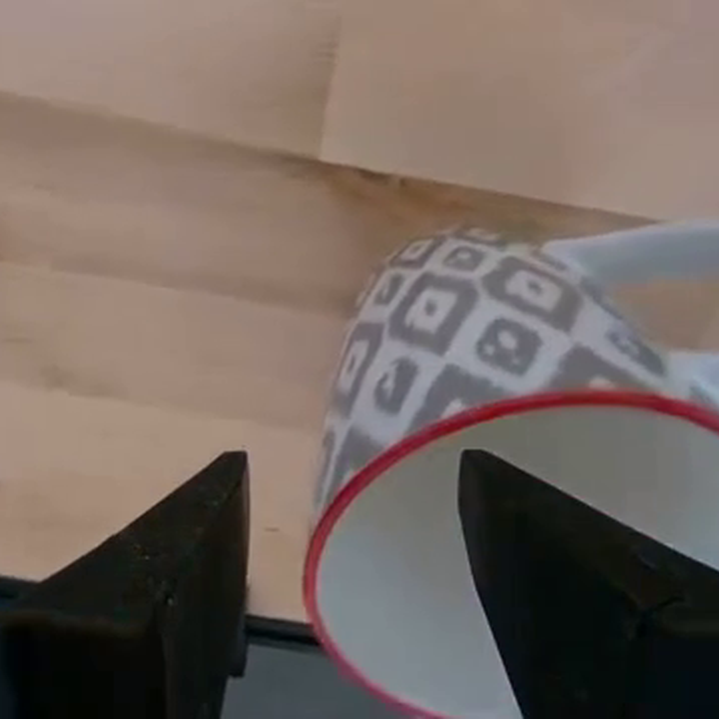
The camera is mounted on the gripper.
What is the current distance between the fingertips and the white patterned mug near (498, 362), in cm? 2.8 cm
